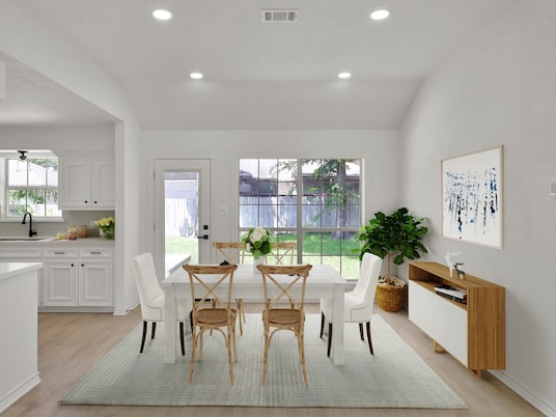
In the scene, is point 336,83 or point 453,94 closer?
point 453,94

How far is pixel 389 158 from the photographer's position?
17.6 feet

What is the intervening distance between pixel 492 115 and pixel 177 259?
4198 mm

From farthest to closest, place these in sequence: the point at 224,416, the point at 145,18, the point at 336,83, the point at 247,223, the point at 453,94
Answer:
the point at 247,223 → the point at 336,83 → the point at 453,94 → the point at 145,18 → the point at 224,416

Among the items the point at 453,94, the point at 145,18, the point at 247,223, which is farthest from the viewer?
the point at 247,223

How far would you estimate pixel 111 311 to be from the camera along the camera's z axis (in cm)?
463

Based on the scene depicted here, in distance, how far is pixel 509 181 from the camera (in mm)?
2901

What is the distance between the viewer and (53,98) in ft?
11.4

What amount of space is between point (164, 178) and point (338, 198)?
2.56m

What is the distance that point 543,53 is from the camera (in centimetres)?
253

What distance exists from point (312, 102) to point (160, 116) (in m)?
2.08

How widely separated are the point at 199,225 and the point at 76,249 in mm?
1608

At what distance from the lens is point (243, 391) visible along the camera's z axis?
8.85 feet

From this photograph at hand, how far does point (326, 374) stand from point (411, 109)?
350cm

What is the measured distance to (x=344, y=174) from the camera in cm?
554

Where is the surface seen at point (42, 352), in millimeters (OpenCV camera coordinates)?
(-2194, 1335, 3398)

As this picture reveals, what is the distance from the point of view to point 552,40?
2.44 meters

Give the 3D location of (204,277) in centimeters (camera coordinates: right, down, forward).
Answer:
(-66, 62, 333)

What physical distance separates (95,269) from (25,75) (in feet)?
8.31

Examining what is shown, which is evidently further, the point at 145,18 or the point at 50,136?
the point at 50,136

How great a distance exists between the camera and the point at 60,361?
3204 millimetres

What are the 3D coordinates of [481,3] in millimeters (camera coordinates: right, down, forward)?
(1523, -1534, 2828)

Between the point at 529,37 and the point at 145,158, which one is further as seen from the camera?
the point at 145,158
